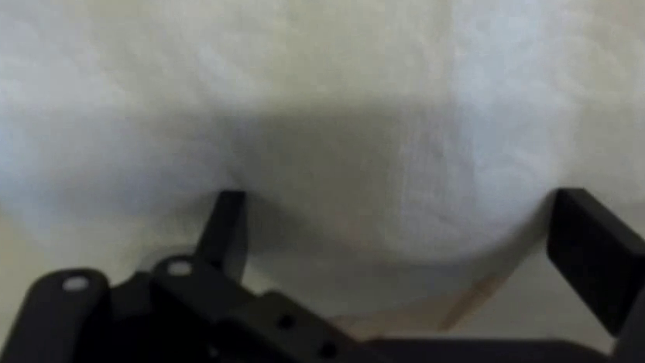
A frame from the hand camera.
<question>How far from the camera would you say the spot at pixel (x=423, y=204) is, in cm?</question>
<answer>15.9 cm.</answer>
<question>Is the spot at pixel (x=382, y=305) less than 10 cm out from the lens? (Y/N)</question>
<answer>N.</answer>
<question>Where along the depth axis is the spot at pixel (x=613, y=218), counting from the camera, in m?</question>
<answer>0.141 m.</answer>
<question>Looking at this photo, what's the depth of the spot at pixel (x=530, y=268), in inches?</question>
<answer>6.9 in.</answer>
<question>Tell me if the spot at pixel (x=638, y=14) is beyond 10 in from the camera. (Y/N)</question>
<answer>N.</answer>
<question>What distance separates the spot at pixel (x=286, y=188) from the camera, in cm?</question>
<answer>15.2 cm.</answer>
